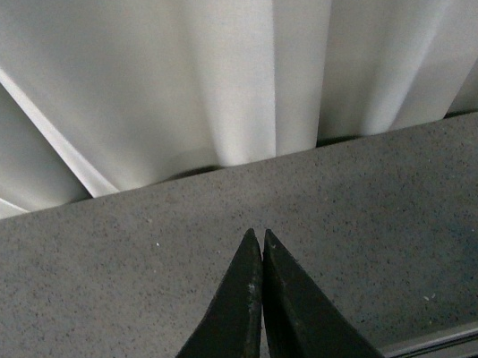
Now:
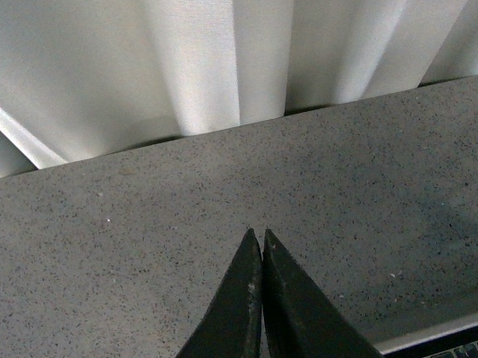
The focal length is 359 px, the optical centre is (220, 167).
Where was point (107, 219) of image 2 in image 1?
[157, 243]
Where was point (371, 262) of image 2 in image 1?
[405, 285]
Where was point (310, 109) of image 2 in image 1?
[340, 141]
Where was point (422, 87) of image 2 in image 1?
[448, 118]
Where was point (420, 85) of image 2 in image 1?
[446, 116]
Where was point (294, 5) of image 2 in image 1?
[326, 53]
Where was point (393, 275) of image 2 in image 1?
[427, 298]
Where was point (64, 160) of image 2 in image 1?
[117, 189]
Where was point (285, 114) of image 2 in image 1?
[318, 145]
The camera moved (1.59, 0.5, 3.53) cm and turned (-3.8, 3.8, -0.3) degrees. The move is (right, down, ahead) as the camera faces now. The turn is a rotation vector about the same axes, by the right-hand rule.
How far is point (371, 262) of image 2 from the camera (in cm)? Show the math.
Same point in image 1: (405, 285)
Lens distortion: small
With the camera's turn undone = (405, 285) rotated by (3.8, -3.8, 0.3) degrees = (372, 257)
Shift in y = 257 - 262 = -5 px, too small to triangulate
Estimated depth ≈ 31.2 cm
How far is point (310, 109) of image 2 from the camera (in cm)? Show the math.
Same point in image 1: (340, 141)
Lens distortion: small
With the camera's turn undone = (340, 141) rotated by (3.8, -3.8, 0.3) degrees = (315, 118)
Shift in y = 118 - 109 = 9 px, too small to triangulate
Estimated depth ≈ 42.5 cm
